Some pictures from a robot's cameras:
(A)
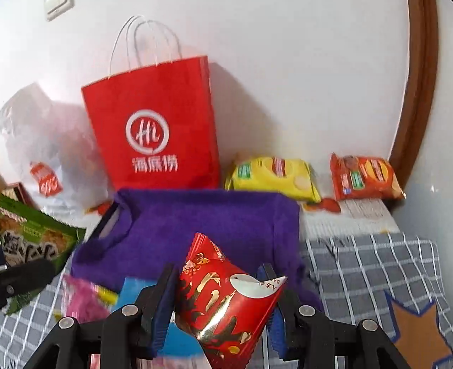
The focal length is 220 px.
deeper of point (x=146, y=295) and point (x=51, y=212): point (x=51, y=212)
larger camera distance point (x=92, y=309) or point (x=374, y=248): point (x=374, y=248)
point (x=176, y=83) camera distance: 31 cm
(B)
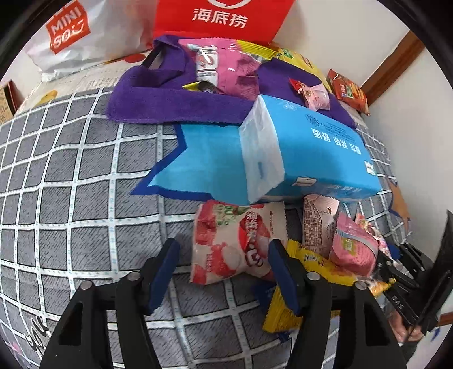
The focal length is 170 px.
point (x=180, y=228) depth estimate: 13 cm
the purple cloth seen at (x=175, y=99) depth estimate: 14 cm
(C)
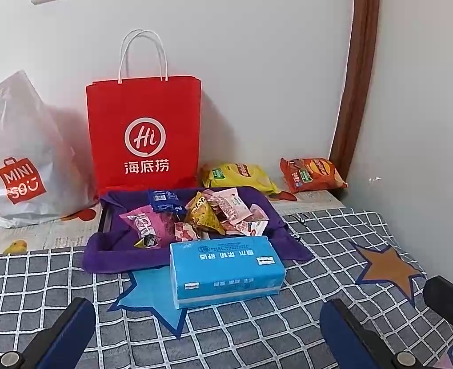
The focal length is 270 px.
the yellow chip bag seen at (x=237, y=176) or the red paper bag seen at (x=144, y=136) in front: the red paper bag
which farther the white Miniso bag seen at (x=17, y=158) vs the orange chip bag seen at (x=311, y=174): the orange chip bag
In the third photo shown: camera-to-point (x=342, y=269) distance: 45 cm
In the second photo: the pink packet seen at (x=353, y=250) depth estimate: 10 cm
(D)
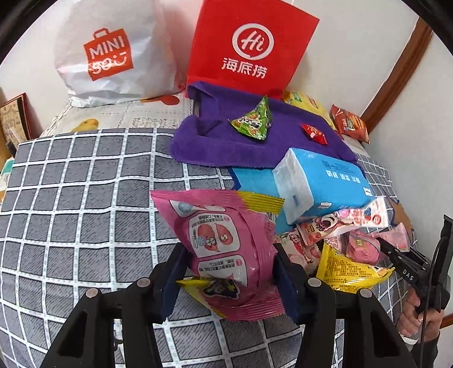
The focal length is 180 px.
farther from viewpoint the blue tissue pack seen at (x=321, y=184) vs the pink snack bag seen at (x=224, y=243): the blue tissue pack
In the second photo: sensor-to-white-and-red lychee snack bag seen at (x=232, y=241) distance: 11 cm
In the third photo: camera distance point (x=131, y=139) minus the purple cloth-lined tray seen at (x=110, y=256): 15 cm
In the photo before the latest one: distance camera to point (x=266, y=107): 71 cm
